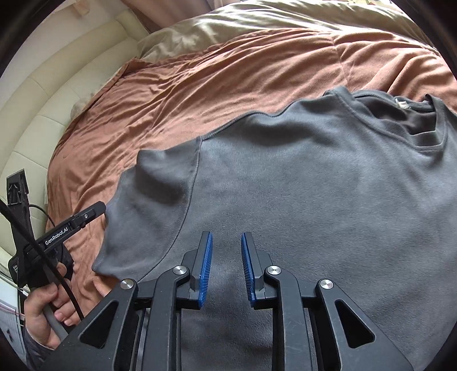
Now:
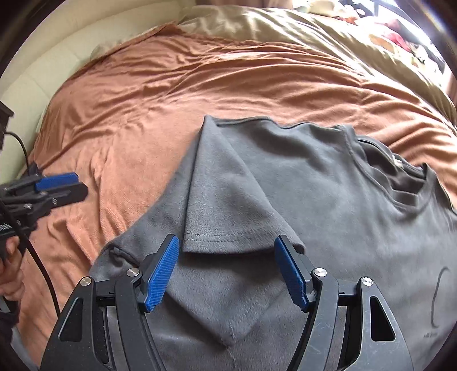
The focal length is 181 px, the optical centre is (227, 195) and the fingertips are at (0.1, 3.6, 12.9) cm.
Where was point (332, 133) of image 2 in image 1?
[326, 101]
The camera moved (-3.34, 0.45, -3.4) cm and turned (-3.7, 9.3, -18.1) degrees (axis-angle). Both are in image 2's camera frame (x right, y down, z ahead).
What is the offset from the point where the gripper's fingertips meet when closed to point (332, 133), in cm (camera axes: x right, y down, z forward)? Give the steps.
Same point in image 1: (326, 101)
Lens distortion: too large to triangulate
Depth by eye: about 20.3 cm
Right of the camera: about 14.0 cm
Down from the camera: about -8.3 cm
From the fingertips = (right, down, depth) - fingertips = (14.0, -8.3, 20.3) - (0.1, 3.6, 12.9) = (13.9, -11.9, 7.4) cm
Between the fingers? no
